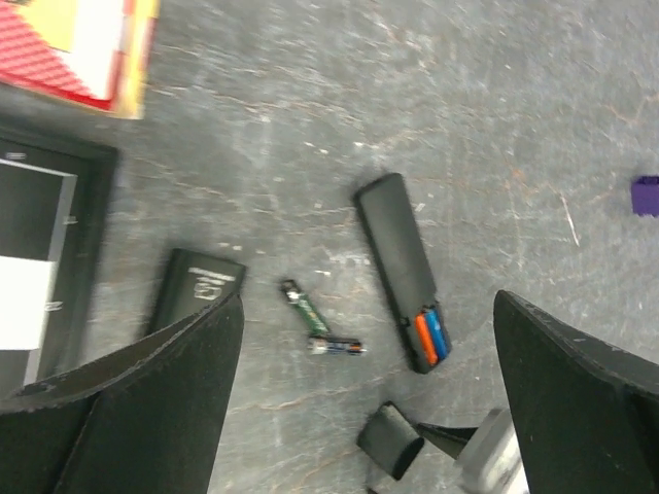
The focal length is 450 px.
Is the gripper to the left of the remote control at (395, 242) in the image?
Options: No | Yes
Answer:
Yes
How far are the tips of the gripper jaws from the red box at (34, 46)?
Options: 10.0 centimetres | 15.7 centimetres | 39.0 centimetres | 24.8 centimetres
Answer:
15.7 centimetres
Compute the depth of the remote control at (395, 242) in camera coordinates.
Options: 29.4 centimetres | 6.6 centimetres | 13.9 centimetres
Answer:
29.4 centimetres
